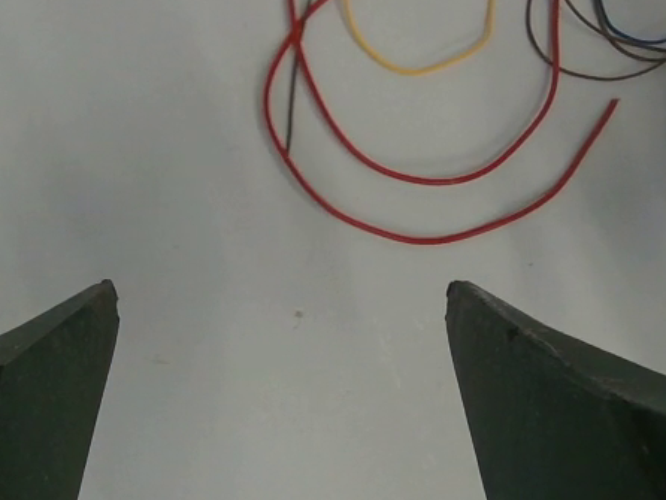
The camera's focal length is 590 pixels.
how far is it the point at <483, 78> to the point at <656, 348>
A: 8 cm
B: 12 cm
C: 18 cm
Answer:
C: 18 cm
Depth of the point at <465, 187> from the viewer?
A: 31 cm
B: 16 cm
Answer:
A: 31 cm
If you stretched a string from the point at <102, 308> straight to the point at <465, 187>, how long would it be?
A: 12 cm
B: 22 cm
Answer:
B: 22 cm
